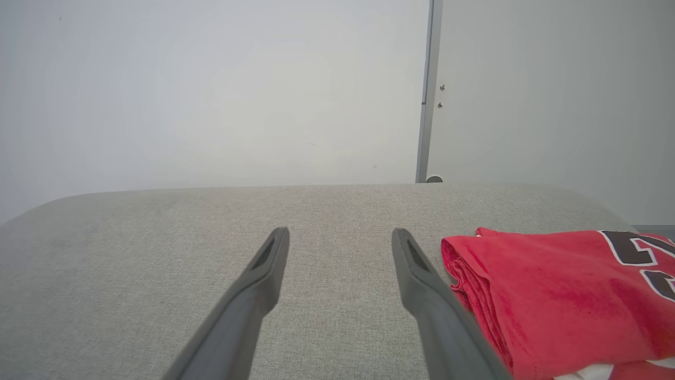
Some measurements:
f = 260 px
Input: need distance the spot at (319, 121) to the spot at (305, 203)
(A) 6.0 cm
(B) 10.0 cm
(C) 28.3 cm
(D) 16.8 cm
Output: C
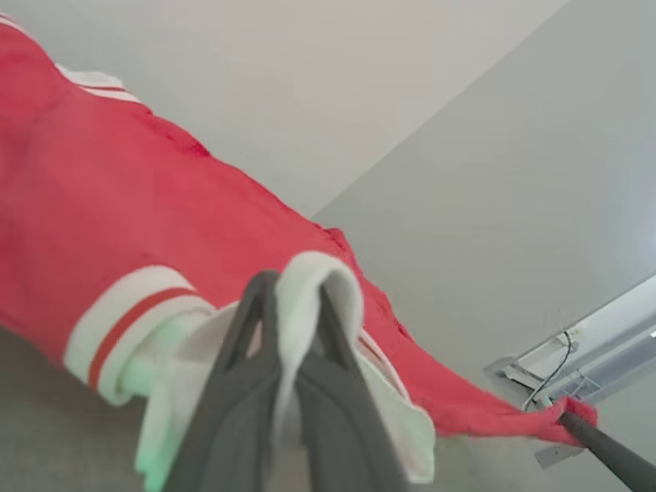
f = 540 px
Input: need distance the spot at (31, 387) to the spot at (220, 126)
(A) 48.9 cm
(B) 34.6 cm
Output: A
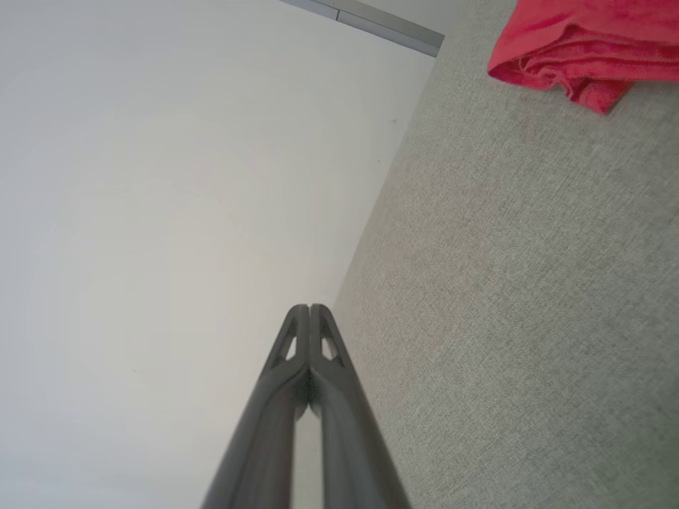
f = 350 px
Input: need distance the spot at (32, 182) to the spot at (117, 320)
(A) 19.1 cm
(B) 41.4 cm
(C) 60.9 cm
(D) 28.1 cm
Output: D
